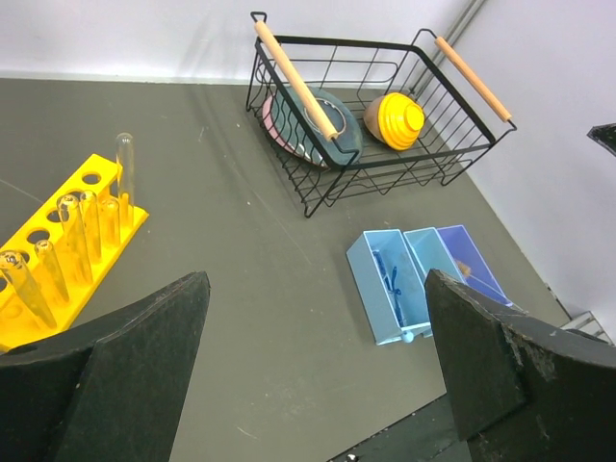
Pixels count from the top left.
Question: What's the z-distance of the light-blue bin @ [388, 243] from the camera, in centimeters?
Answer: 65.5 centimeters

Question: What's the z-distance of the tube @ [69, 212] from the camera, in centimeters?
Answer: 38.4 centimeters

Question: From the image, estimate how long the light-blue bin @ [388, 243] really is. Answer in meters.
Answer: 0.184 meters

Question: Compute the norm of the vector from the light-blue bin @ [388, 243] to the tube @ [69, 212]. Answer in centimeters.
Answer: 47.0 centimeters

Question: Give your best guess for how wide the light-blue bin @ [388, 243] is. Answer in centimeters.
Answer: 9.9 centimeters

